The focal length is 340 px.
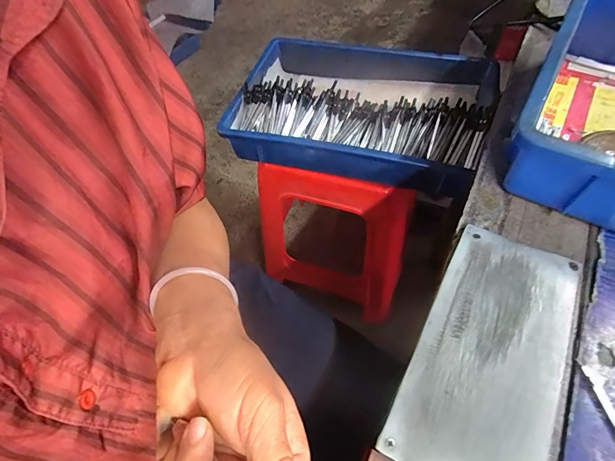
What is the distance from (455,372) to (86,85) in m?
0.297

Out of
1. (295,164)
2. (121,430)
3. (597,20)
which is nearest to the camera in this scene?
(121,430)

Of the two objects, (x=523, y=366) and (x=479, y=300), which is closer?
(x=523, y=366)

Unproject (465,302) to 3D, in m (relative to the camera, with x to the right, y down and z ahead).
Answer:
(0.123, 0.056, 0.268)

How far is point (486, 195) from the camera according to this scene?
1.080 ft

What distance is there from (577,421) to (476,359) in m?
0.070

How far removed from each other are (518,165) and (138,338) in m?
0.352

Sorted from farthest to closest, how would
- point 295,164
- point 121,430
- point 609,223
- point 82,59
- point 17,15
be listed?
point 295,164 > point 609,223 > point 121,430 > point 82,59 > point 17,15

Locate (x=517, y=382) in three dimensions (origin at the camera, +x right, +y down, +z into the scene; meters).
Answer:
(0.143, 0.104, 0.236)

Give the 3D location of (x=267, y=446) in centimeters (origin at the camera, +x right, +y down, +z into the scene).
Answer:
(-1.8, 9.8, 15.7)

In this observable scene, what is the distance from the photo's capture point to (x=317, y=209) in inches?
44.88

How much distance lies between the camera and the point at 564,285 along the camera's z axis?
27.2 centimetres

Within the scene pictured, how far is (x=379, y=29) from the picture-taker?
5.139ft

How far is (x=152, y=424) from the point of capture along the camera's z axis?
0.270 metres

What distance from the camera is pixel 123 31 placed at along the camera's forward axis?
0.676ft

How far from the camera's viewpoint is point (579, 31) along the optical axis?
41.0 centimetres

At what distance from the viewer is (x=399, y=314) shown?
42.41 inches

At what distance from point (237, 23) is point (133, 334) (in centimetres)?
179.9

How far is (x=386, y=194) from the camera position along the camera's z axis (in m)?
0.564

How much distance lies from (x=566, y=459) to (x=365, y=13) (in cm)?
180.4

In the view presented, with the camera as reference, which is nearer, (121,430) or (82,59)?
(82,59)

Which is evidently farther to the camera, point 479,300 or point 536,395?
point 479,300

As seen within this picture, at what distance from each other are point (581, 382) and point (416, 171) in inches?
12.81
